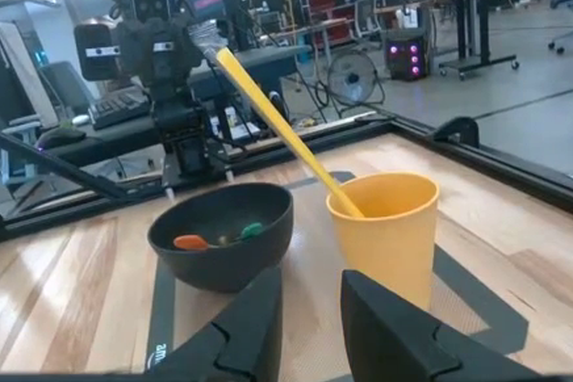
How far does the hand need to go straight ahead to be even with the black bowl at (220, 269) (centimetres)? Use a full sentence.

Looking down the gripper's axis, the fingertips are behind the black bowl at (220, 269) by 23.6 centimetres.

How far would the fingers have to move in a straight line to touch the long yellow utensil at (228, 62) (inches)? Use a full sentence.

The long yellow utensil at (228, 62) lies roughly 4.9 inches from the fingertips.

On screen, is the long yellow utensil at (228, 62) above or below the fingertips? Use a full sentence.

In the photo, the long yellow utensil at (228, 62) is above the fingertips.

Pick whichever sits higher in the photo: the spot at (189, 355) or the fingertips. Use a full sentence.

In the photo, the fingertips appear higher than the spot at (189, 355).

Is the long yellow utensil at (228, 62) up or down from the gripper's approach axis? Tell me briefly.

It's up in the gripper's frame.

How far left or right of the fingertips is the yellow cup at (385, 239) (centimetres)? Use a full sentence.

Lining my fingers up with the yellow cup at (385, 239) takes a sideways move of 6.4 centimetres right.

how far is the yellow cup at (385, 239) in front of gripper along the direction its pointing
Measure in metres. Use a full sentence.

Along the tool axis, the yellow cup at (385, 239) sits beyond the tool tip by 0.166 metres.

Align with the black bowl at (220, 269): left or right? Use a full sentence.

In the photo, the black bowl at (220, 269) is found to the left of the gripper.

